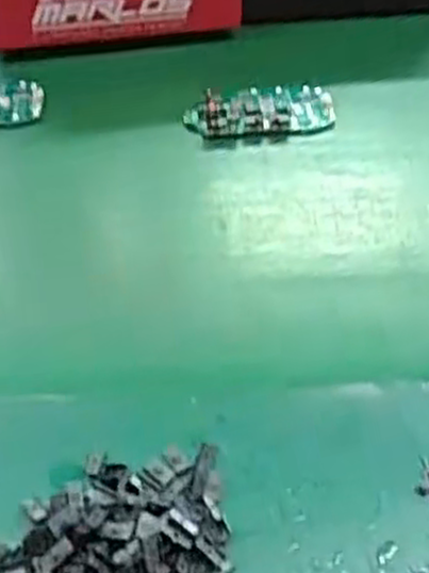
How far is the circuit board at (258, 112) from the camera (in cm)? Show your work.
Opposite edges: (182, 116), (334, 107)
Actual size ≈ 10.1 cm
Size in pixels = sqrt((334 - 182)^2 + (116 - 107)^2) = 152 px
Focal length ≈ 820 px
Distance = focal length * actual size / size in pixels = 820 * 10.1 / 152 = 54.5 cm
